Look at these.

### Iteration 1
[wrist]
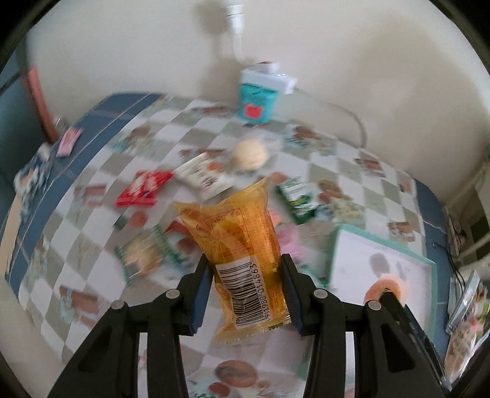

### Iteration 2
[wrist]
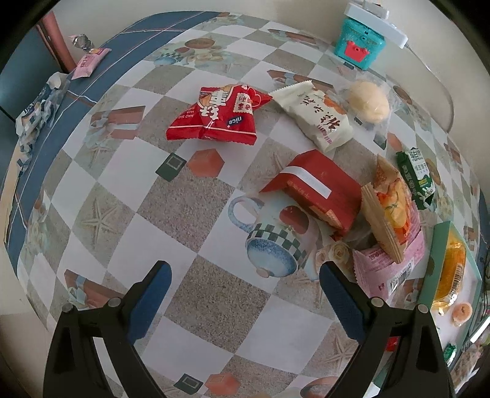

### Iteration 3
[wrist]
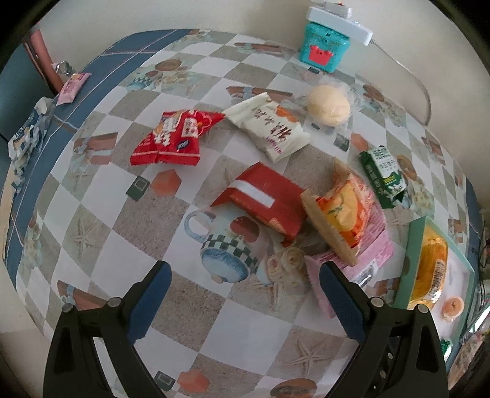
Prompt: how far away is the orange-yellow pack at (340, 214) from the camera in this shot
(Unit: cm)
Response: 12.1 cm

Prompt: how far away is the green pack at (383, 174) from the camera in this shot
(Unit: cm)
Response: 16.9 cm

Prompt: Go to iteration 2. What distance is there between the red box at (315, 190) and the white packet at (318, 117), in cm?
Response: 8.2 cm

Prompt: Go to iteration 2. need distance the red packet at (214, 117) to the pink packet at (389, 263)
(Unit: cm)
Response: 17.8 cm

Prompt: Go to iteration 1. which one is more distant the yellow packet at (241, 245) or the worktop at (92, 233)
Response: The worktop

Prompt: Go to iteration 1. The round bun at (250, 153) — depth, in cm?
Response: 30.1 cm

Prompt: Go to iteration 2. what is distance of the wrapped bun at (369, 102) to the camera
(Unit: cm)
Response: 15.4 cm

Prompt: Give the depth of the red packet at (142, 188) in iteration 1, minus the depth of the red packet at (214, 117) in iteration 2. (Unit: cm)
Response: 11.2 cm

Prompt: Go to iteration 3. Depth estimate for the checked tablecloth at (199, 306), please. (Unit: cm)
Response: 14.5 cm

